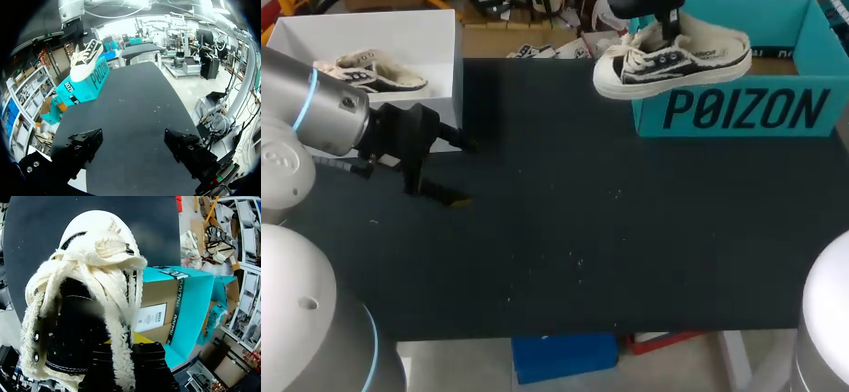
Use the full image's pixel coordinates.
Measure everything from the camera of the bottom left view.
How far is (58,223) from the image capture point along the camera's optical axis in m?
0.221

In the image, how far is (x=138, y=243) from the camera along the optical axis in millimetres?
320

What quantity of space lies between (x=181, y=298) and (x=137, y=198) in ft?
1.337

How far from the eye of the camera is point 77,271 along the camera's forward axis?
0.071 metres

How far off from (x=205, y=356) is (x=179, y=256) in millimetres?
3368

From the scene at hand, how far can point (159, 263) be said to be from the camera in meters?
0.365

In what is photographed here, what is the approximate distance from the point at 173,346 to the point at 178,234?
1.667ft

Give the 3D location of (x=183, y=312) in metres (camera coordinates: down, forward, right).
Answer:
(0.074, 0.406, 0.214)

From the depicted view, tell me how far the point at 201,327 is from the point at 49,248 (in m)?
0.564

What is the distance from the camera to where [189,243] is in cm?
118.4

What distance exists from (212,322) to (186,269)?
3.867 ft

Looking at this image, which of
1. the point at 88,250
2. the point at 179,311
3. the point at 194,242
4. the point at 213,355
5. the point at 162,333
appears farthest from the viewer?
the point at 213,355

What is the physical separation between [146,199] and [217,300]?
1467 mm

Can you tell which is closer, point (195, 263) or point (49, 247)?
point (49, 247)

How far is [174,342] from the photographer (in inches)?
18.57

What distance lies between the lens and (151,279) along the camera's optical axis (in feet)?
0.649

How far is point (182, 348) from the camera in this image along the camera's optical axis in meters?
0.419

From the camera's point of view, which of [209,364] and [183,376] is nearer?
[183,376]

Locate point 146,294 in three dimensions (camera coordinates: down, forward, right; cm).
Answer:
(0.2, 38.9, 5.6)

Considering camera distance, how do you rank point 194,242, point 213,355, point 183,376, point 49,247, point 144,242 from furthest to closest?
point 213,355, point 194,242, point 183,376, point 144,242, point 49,247

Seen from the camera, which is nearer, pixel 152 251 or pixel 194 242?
pixel 152 251

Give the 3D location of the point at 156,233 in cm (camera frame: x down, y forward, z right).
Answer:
(-20.5, 32.4, 8.9)

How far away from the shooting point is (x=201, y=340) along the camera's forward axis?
130.8 centimetres
